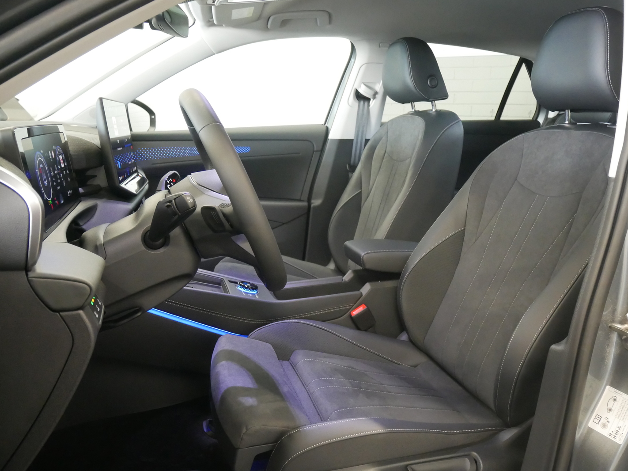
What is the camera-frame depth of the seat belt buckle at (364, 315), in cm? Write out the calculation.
Edge pixels: (355, 307), (369, 329)
Physical size across the view: about 6.9 cm
Size in the image = sqrt((369 - 355)^2 + (329 - 307)^2) = 26 px
Focal length: about 490 px
Depth = focal length * physical size / size in the image = 490 * 6.9 / 26 = 130.0 cm
